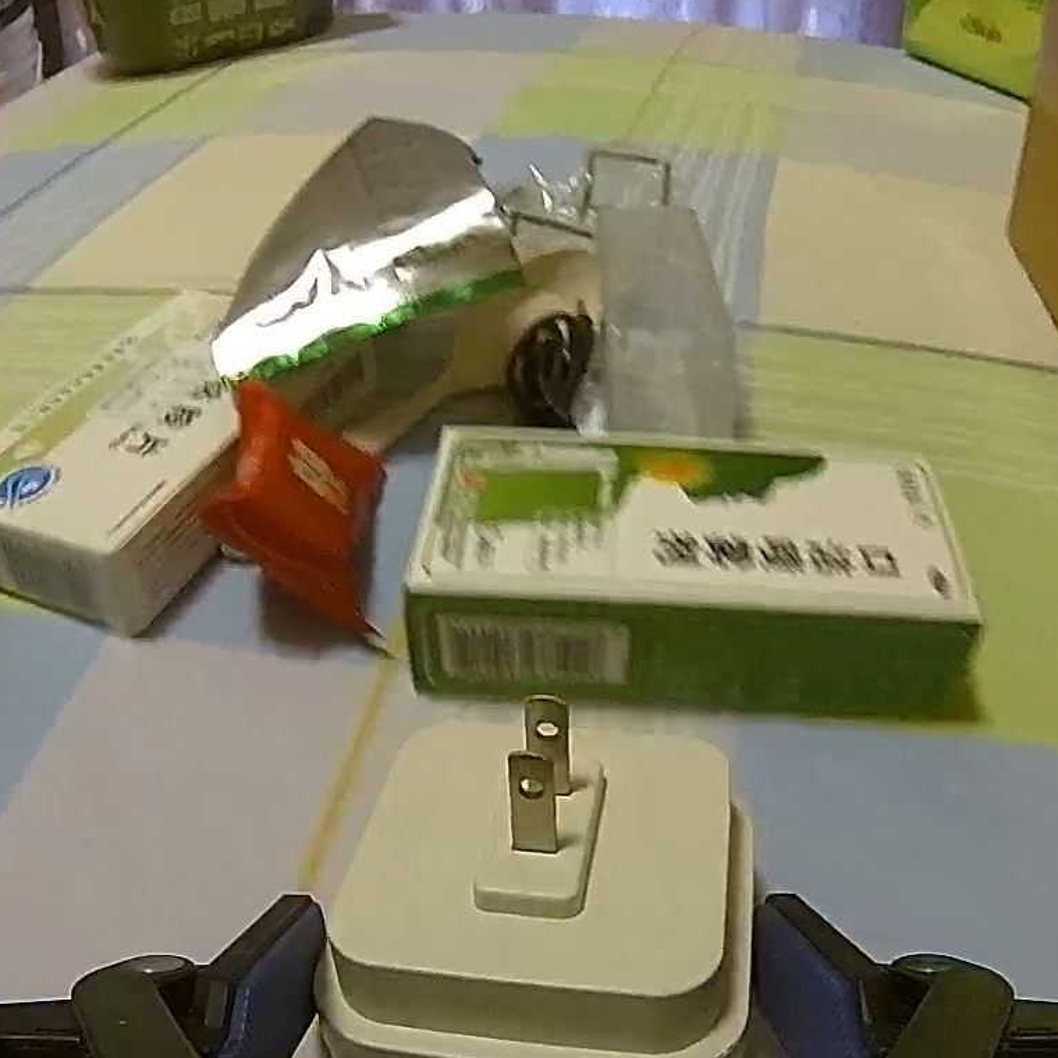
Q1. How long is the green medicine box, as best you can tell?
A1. 11.5 cm

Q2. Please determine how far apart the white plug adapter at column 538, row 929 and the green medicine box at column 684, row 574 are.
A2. 9.8 cm

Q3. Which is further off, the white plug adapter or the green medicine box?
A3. the green medicine box

